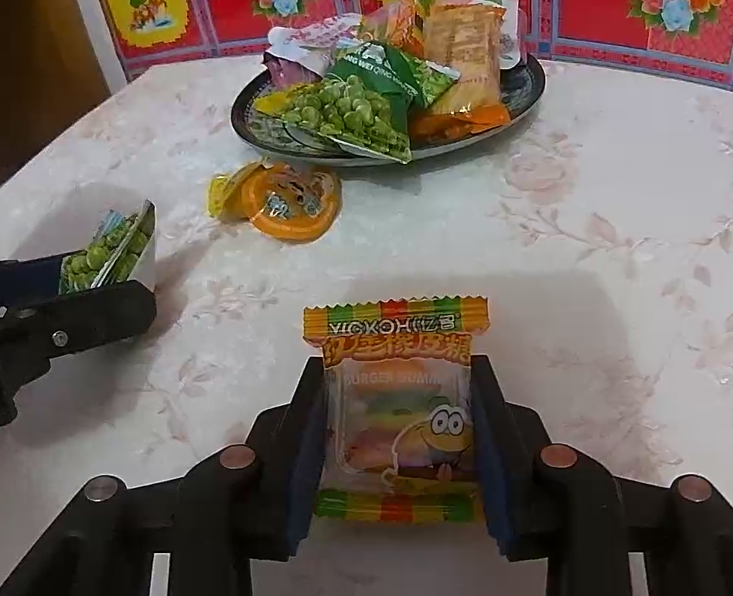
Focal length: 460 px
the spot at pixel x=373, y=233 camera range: 179 mm
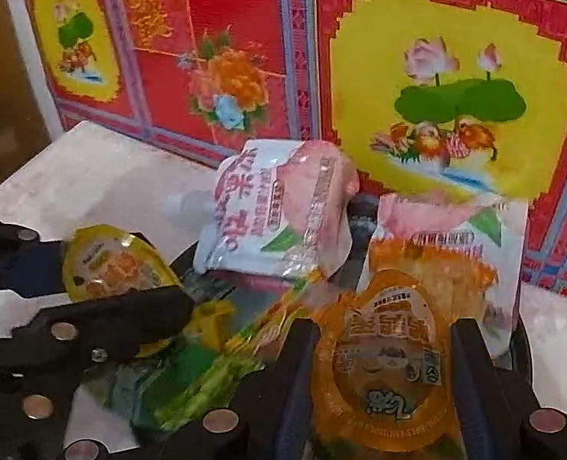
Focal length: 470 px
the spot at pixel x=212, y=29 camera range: 241 mm
